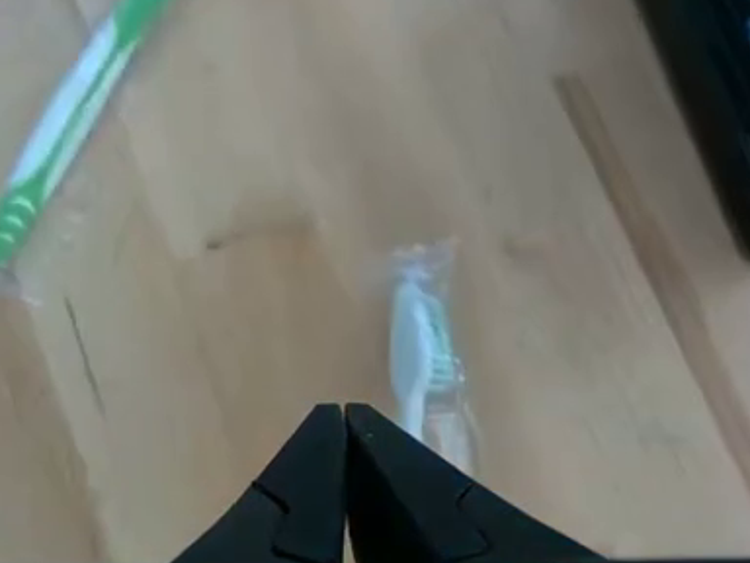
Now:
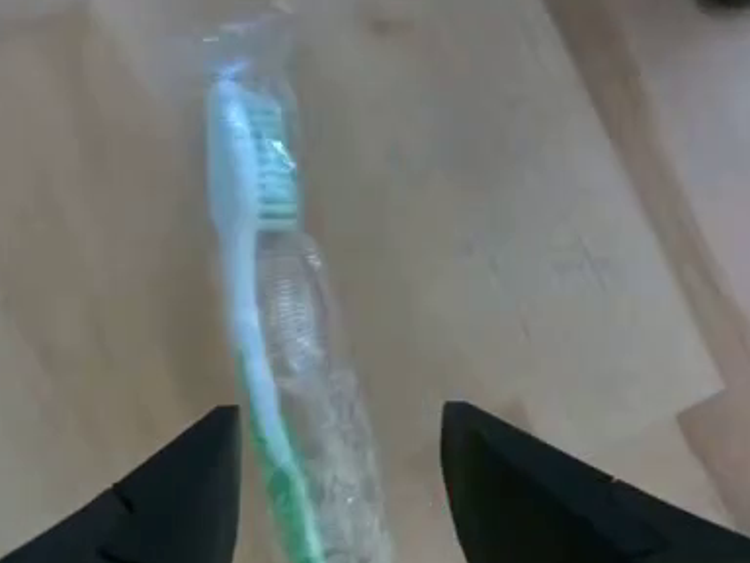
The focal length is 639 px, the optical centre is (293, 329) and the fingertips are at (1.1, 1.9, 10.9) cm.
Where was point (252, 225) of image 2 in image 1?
[423, 389]
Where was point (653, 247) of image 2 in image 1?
[714, 432]
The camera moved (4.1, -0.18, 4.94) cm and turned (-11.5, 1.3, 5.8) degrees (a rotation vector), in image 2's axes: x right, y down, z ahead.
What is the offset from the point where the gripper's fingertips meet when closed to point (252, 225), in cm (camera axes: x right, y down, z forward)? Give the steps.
Match in image 1: (423, 389)
Lens distortion: small
Without the rotation = (423, 389) rotated by (11.5, -1.3, -5.8) degrees = (407, 248)
Shift in x = 407 - 252 = 155 px
Pixels from centre = 407 - 293 = 114 px
Depth = (focal length × move right - pixels from centre × move ahead) / shift = (639 × 4.1 - 114 × 4.94) / 155 = (2619.9 - 563.16) / 155 = 2056.74 / 155 = 13.3 cm
Right of the camera = (x - centre x) × depth / focal length = (252 - 293) × 13.3 / 639 = -0.9 cm
Down from the camera = (y - centre y) × depth / focal length = (225 - 329) × 13.3 / 639 = -2.2 cm
Offset = (right, down, depth) - fingertips = (-0.9, -2.2, 13.3) - (1.1, 1.9, 10.9) = (-2.0, -4.1, 2.4) cm
Between the fingers? no
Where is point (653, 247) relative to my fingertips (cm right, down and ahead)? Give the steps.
Match in image 1: (714, 432)
Lens distortion: small, but there's too little parallax to triangulate reliably
Depth by eye ≈ 14.7 cm
Right of the camera = (x - centre x) × depth / focal length = (653 - 293) × 14.7 / 639 = 8.3 cm
Down from the camera = (y - centre y) × depth / focal length = (247 - 329) × 14.7 / 639 = -1.9 cm
Offset = (right, down, depth) - fingertips = (8.3, -1.9, 14.7) - (1.1, 1.9, 10.9) = (7.2, -3.8, 3.8) cm
Between the fingers? no
